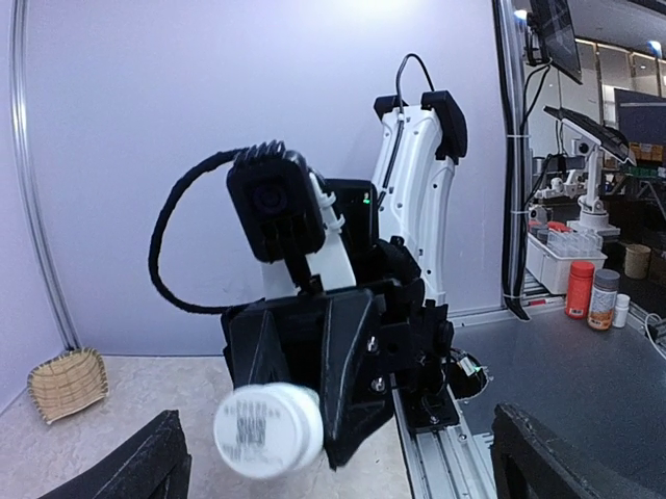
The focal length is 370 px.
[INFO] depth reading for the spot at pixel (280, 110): 24.1 in
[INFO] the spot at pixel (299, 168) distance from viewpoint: 5.9 in
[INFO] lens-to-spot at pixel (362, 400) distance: 6.3 in
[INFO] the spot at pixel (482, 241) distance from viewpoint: 27.1 in
